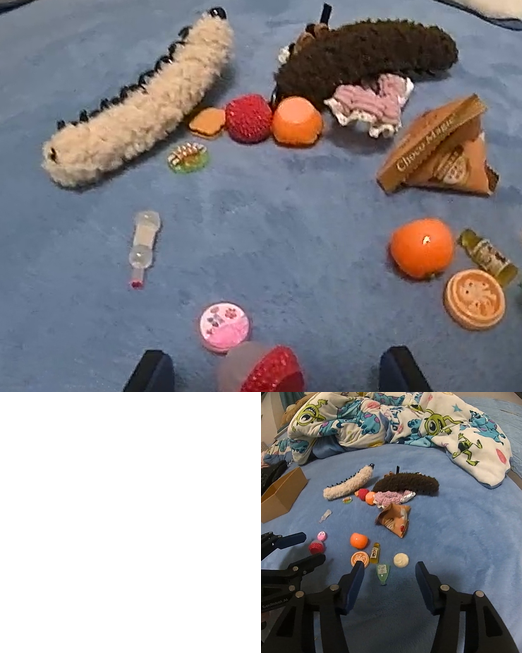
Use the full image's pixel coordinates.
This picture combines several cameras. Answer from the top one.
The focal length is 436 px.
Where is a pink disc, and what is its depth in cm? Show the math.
Pixel: (224, 327)
Endpoints: (202, 339), (244, 312)
Apparent size = √((244 - 202)² + (339 - 312)²) = 50 px
True size ≈ 1.8 cm
Depth = focal length · true size / apparent size = 436 · 1.8 / 50 = 15.7 cm
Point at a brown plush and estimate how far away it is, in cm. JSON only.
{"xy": [360, 53], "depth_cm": 21.8}
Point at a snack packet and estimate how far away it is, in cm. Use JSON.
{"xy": [445, 152], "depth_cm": 18.2}
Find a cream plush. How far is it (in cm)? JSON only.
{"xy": [142, 103], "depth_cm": 19.7}
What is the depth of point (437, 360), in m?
0.142
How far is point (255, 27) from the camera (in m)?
0.307
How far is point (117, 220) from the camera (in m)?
0.183
